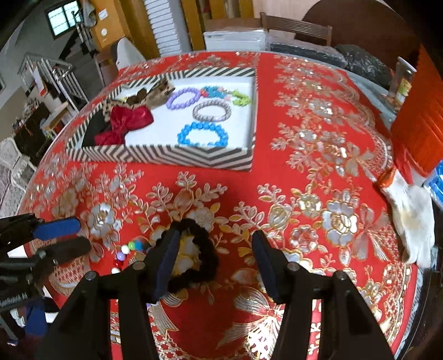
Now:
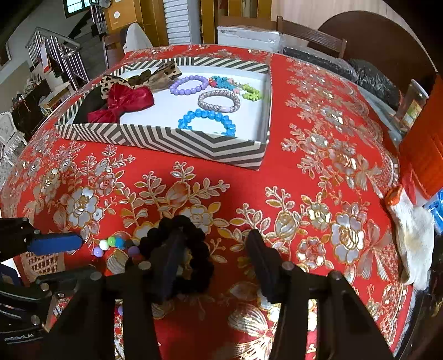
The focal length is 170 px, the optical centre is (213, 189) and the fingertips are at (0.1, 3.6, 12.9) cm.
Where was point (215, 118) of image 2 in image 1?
[209, 128]
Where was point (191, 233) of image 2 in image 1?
[197, 231]
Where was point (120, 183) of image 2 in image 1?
[134, 196]
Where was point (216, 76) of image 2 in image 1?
[207, 85]
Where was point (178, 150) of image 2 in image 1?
[179, 162]
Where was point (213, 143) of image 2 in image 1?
[207, 154]
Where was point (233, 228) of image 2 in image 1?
[232, 223]
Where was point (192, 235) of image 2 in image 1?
[197, 234]
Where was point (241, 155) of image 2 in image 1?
[233, 160]
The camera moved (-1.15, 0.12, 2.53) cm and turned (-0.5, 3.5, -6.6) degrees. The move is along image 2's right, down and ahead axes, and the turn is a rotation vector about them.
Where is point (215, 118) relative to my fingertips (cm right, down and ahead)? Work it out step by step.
In image 1: (209, 128)
Lens distortion: small
Corrected for the turn = (209, 128) rotated by (0.5, -3.5, 6.6) degrees = (206, 126)
Disparity in x = 206 - 215 = -9 px, too small to triangulate
Depth by eye: about 19.1 cm
Right of the camera: about 0.2 cm
Down from the camera: about -8.6 cm
From the fingertips = (right, down, depth) - fingertips = (0.2, -8.6, 19.1) - (0.1, 3.6, 12.9) = (0.1, -12.2, 6.2) cm
If I closed now, would that point be between the fingertips? no
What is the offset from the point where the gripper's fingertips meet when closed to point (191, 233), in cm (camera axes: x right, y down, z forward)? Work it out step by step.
In image 1: (197, 231)
Lens distortion: small
Corrected for the turn = (197, 231) rotated by (0.5, -3.5, 6.6) degrees = (182, 227)
Disparity in x = 182 - 191 = -9 px, too small to triangulate
Depth by eye: about 11.9 cm
Right of the camera = (x - centre x) * depth / focal length = (191 - 213) * 11.9 / 170 = -1.5 cm
Down from the camera = (y - centre y) * depth / focal length = (233 - 189) * 11.9 / 170 = 3.1 cm
From the fingertips = (right, down, depth) - fingertips = (-1.5, 3.1, 11.9) - (0.1, 3.6, 12.9) = (-1.6, -0.5, -1.0) cm
If I closed now, would that point be between the fingertips? yes
